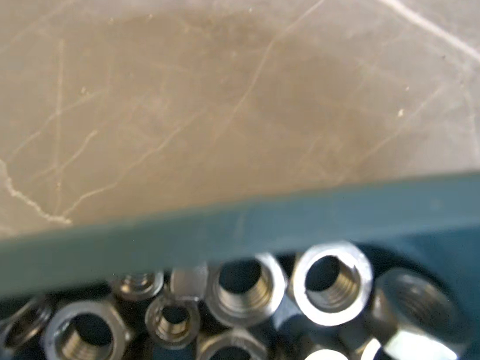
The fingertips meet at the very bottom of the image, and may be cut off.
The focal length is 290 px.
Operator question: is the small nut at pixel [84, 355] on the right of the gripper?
No
